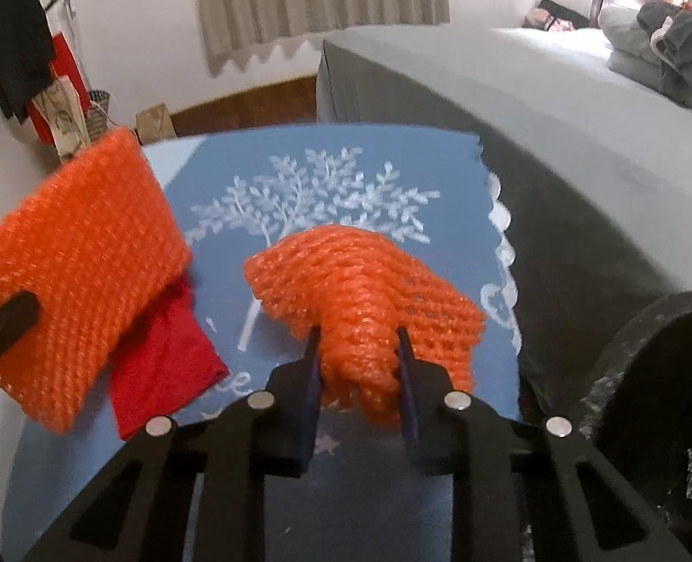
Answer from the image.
Estimate how far from the lens the blue tree-print tabletop at (352, 171) is. Roughly is fine. Say it as you would aloud. Twenty-nine centimetres
please estimate depth for pixel (187, 282)
Roughly is fine. Say it as you would aloud. Twenty-one centimetres
Depth of pixel (569, 185) from the viewer? Roughly is fine. Say it as you would aloud. Thirty-seven centimetres
Please determine whether pixel (254, 117) is closer to the camera than pixel (406, 542). No
